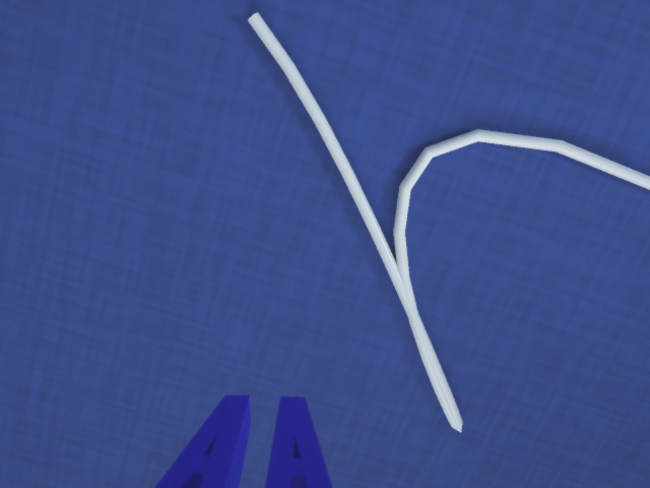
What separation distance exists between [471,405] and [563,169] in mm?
111

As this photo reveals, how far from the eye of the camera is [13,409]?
0.25 meters

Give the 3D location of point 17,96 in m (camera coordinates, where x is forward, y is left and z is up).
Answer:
(0.209, 0.118, 0.057)

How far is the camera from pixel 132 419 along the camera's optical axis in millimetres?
253

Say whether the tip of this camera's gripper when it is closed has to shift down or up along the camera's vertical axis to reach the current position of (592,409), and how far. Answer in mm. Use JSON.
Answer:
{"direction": "down", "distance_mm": 46}

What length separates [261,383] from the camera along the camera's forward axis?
246mm

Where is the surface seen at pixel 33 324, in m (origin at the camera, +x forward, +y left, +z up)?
(0.239, 0.128, -0.035)

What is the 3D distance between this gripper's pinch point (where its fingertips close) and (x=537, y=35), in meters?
0.17

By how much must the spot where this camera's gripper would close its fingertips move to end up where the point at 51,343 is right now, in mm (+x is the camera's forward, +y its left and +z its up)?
(148, 111, -15)

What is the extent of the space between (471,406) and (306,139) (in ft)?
0.46

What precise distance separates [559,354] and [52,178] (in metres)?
0.23

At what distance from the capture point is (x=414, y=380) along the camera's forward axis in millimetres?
244

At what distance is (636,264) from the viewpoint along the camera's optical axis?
0.741 ft

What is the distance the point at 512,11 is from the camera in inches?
7.77

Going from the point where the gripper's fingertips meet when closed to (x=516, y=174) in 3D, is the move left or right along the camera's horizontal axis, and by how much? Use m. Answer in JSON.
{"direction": "right", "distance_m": 0.086}

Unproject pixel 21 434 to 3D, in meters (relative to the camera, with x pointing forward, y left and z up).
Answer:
(0.256, 0.142, -0.089)

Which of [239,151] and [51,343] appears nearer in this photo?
[239,151]

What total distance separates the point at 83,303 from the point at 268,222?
0.291 feet

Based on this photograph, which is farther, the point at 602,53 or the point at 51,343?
the point at 51,343

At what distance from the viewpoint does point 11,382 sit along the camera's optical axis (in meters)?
0.25

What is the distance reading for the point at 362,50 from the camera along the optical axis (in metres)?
0.20

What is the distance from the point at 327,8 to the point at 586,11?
0.09 meters

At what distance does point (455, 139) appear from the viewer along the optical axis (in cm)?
20.8

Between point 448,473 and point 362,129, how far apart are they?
0.544 feet

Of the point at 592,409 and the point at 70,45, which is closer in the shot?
the point at 70,45
